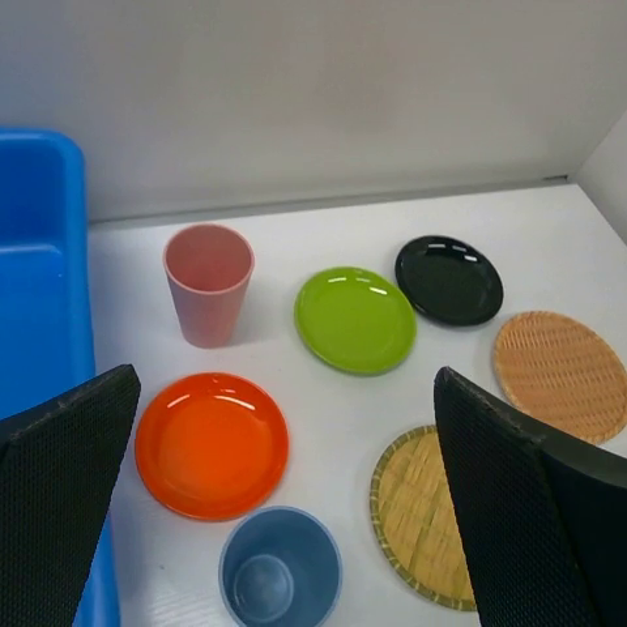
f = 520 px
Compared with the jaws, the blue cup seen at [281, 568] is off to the left.
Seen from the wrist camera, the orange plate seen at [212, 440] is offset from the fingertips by nine centimetres to the left.
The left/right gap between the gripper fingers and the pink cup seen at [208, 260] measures ten centimetres to the left.
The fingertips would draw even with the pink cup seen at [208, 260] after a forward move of thirty-one centimetres.
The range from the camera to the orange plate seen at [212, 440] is fifty-two centimetres.
